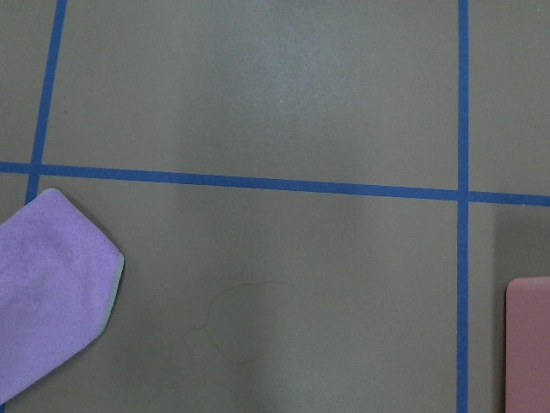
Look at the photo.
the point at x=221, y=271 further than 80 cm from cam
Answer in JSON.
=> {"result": false}
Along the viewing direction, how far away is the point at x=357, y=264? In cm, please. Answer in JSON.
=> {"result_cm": 36.4}
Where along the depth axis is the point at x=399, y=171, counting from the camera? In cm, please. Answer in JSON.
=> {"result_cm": 37.5}
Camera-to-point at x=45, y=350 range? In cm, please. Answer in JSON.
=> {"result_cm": 33.1}
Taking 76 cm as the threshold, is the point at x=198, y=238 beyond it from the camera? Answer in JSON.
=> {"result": false}
